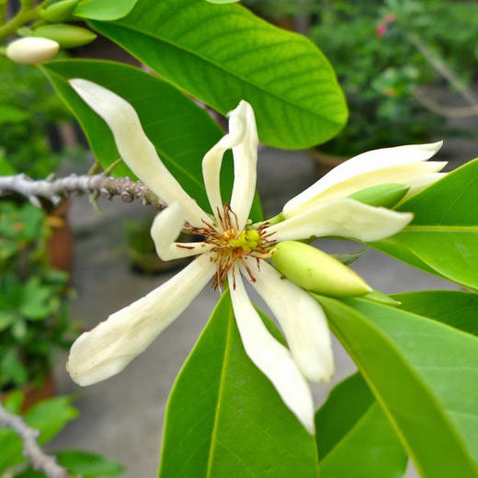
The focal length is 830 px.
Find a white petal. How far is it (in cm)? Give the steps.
Position in the image: (271, 356)
Edges: (229, 271), (313, 431)
Size in pixels = sqrt((313 - 229)^2 + (431 - 271)^2) = 181 px
Actual size ≈ 4.5 cm
Distance = focal length * actual size / size in pixels = 830 * 4.5 / 181 = 20.6 cm
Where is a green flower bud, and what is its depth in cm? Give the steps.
Position in the image: (317, 270)
Edges: (275, 252), (370, 291)
Size in pixels = sqrt((370 - 275)^2 + (291 - 252)^2) = 103 px
Actual size ≈ 2.5 cm
Distance = focal length * actual size / size in pixels = 830 * 2.5 / 103 = 20.1 cm
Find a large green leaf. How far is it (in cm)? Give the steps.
Position in the image: (155, 117)
Edges: (52, 62), (231, 174)
Size in pixels = sqrt((231 - 52)^2 + (174 - 62)^2) = 211 px
Actual size ≈ 6.8 cm
Distance = focal length * actual size / size in pixels = 830 * 6.8 / 211 = 26.7 cm
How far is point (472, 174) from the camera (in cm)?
21.9
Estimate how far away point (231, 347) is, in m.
0.23
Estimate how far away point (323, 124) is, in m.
0.30
